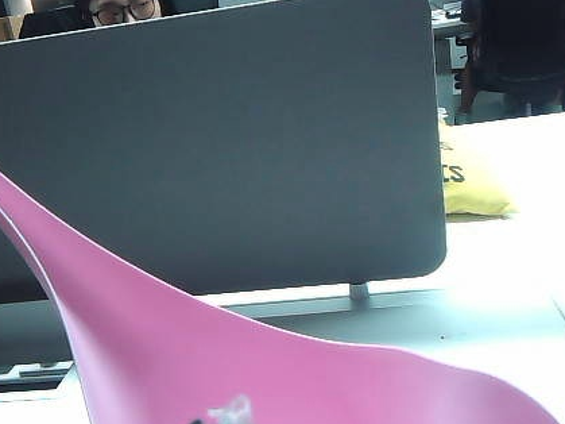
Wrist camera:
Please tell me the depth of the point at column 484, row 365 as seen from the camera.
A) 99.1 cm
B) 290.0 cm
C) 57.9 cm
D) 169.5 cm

C

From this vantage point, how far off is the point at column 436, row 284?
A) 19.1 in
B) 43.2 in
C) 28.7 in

C

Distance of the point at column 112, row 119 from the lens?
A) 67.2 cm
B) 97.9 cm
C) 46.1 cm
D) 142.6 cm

A

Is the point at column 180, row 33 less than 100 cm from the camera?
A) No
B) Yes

B

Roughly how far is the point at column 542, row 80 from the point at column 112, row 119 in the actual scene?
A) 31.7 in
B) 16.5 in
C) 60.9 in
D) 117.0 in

D

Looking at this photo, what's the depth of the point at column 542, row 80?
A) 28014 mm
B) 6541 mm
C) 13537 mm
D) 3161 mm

D

